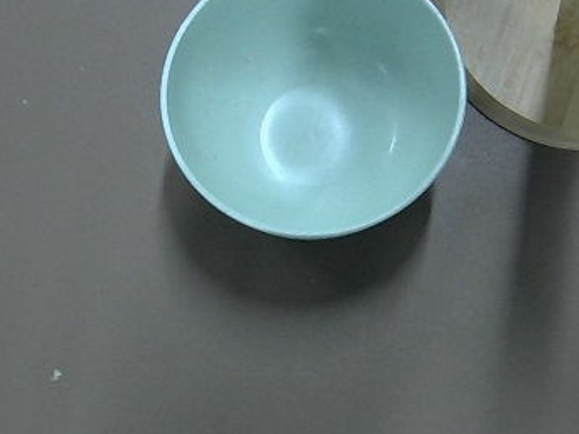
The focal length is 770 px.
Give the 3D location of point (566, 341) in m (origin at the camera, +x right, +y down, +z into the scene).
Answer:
(0.130, 0.059, 0.363)

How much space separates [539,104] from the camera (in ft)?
1.252

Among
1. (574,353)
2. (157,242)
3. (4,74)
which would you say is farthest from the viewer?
(4,74)

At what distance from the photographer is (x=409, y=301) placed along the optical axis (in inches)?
14.65

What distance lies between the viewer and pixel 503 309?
368 millimetres

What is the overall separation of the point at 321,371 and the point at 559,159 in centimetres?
15.7

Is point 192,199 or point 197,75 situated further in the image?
point 192,199

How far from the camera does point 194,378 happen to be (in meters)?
0.369

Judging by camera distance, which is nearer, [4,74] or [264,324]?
[264,324]

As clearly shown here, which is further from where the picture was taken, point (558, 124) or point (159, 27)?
point (159, 27)

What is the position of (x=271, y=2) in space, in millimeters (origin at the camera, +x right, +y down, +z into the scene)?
(-9, -101, 372)

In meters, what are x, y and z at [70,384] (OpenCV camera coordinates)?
(-0.107, 0.082, 0.371)

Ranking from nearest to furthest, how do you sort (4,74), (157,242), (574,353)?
(574,353) < (157,242) < (4,74)

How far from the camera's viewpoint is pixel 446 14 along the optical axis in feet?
1.303

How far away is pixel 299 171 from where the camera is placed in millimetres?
383

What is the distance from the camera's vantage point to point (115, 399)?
36.8cm

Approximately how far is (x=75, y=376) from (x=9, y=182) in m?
0.108

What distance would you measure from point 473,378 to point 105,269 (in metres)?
0.187

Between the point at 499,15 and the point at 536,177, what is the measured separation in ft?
0.273

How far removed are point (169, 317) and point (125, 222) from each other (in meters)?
0.054

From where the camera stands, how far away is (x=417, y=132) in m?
0.361

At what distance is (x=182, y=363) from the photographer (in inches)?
14.60

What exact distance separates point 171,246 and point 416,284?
0.123 meters
